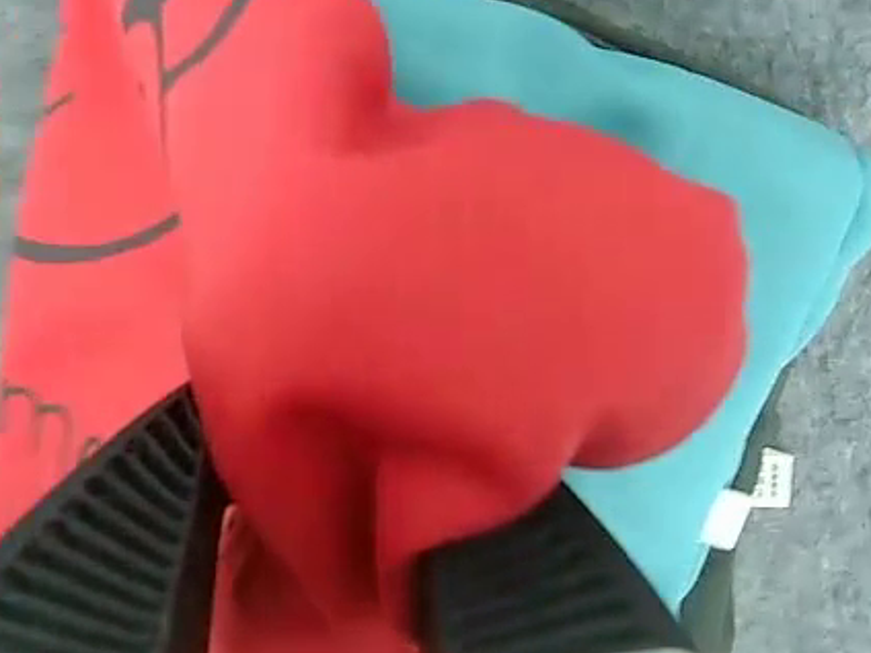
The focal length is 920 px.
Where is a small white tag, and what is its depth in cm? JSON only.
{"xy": [771, 493], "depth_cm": 24.2}
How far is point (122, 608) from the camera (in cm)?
8.6
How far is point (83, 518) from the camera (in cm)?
9.7
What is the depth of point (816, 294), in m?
0.200
